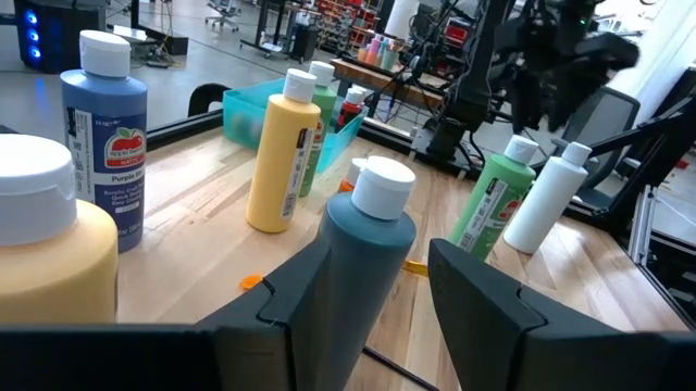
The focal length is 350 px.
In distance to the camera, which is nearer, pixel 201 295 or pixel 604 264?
pixel 201 295

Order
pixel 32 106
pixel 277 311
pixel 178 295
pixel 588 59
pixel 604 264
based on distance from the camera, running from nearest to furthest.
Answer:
pixel 277 311
pixel 178 295
pixel 588 59
pixel 604 264
pixel 32 106

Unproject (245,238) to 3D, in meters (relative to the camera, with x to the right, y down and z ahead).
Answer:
(-0.113, 0.043, 0.377)

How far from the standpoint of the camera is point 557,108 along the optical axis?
0.417 meters

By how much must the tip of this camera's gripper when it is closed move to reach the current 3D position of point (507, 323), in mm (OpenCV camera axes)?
(18, 3, -46)

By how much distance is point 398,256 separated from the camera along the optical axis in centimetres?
17.4

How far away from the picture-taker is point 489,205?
1.238 ft

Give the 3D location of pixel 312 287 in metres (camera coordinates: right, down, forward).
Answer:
(-0.008, 0.019, 0.077)

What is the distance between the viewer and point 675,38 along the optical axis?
8.280 ft

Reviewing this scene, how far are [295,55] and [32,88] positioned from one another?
7.857 feet

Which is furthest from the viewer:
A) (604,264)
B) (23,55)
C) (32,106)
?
(23,55)

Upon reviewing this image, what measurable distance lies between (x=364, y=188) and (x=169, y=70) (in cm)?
360.6

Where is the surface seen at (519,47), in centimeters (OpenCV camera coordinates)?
(20.9, -18.7, 43.2)

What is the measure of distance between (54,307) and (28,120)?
7.947ft

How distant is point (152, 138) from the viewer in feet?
1.595

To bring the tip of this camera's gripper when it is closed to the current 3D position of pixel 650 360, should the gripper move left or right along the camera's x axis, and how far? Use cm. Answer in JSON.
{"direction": "right", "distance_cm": 2.1}

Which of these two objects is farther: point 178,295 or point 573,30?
point 573,30

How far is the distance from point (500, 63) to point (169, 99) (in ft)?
8.879

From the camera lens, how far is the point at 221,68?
3533mm

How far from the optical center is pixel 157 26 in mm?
3546

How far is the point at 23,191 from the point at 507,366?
153mm

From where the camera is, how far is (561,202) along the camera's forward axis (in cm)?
49.4

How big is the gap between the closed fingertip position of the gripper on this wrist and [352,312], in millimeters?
85

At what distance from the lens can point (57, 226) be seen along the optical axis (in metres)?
0.129

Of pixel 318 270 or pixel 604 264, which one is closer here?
pixel 318 270

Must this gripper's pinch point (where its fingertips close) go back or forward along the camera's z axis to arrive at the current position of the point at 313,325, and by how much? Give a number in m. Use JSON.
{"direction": "back", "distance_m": 0.030}

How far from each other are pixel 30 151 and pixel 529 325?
0.546 feet
